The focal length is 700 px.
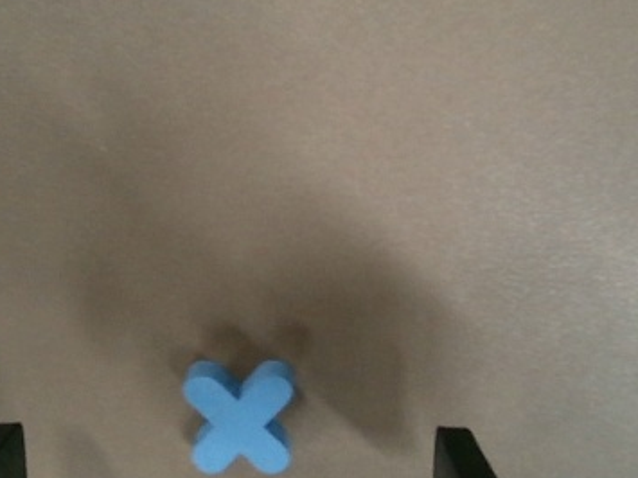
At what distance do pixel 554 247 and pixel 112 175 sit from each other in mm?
97

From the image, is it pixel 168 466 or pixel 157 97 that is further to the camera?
pixel 168 466

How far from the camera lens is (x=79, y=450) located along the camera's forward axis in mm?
163

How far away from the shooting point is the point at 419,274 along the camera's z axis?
0.507 ft

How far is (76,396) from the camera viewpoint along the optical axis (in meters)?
0.160

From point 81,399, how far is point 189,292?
0.037 m

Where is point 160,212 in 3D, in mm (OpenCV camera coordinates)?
(-35, -6, 150)

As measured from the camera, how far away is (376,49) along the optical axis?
143 mm

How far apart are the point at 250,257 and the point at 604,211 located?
76 millimetres

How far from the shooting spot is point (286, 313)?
0.513 feet

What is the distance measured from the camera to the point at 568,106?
14.7cm

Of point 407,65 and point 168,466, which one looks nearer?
point 407,65

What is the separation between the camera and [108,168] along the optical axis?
14.8 centimetres

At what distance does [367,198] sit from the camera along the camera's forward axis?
0.493ft

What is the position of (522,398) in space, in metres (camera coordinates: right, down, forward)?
(0.045, 0.036, 0.162)

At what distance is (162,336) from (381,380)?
5.0cm

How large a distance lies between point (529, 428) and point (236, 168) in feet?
0.291

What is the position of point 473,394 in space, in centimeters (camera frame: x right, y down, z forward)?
(3.5, 3.5, 16.1)

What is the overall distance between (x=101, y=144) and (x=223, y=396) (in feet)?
0.200

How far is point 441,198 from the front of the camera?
0.151 meters
